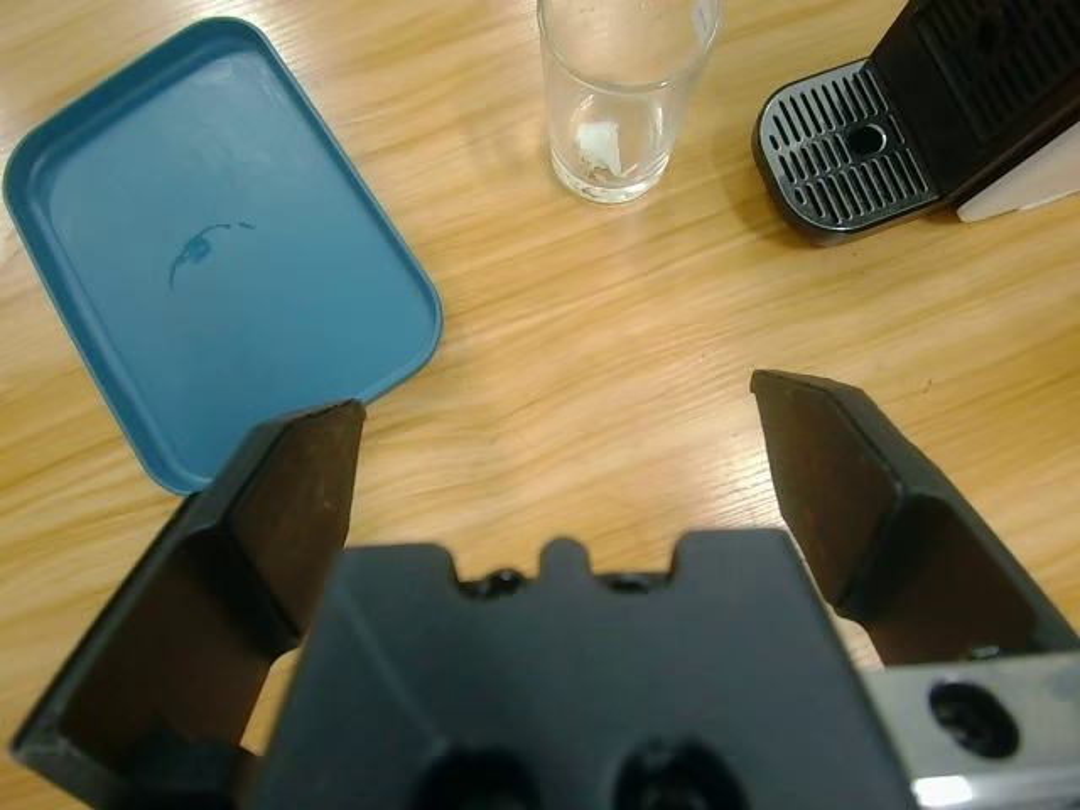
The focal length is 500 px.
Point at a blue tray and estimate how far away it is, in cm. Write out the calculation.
Location: (233, 286)
Edges: (77, 345), (352, 167)
Size in the image = sqrt((352 - 77)**2 + (345 - 167)**2) = 328 px
True size ~ 17.1 cm
Distance = focal length * true size / size in the image = 500 * 17.1 / 328 = 26.1 cm
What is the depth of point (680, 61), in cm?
22.3
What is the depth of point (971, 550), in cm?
6.5
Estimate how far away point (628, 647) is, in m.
0.04
